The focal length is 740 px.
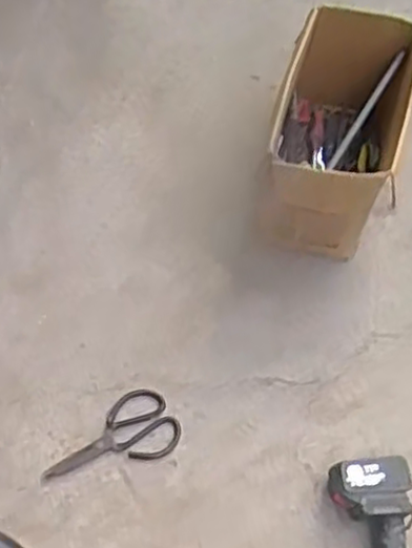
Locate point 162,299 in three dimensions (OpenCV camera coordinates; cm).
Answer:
(-7.7, 4.5, 129.7)

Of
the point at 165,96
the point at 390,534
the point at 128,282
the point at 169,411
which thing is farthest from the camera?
the point at 165,96

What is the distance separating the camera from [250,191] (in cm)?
140.7

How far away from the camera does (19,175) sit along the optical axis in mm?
1371

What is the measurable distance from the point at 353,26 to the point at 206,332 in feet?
1.971

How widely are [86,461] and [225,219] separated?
51.6 cm

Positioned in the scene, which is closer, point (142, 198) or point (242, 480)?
point (242, 480)

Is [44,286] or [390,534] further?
[44,286]

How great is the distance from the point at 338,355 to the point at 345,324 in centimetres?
6.1

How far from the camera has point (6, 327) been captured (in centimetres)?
124.8

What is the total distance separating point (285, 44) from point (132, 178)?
42.9 cm

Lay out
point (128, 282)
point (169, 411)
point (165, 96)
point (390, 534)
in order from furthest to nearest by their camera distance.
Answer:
point (165, 96), point (128, 282), point (169, 411), point (390, 534)

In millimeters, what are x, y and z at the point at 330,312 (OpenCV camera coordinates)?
(215, 67, 1294)

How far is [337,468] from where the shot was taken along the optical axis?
113.4 centimetres

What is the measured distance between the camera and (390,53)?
135.5 centimetres

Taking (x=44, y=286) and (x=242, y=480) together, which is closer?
(x=242, y=480)

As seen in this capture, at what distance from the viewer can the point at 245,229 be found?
137.4cm

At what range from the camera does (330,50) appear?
1379mm

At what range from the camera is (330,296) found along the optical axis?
4.293 ft

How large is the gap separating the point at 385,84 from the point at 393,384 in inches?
20.80

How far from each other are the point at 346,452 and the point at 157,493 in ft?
1.003

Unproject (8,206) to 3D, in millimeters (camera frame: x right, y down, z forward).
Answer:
(-359, -123, 1347)

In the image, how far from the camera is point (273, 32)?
155.6cm
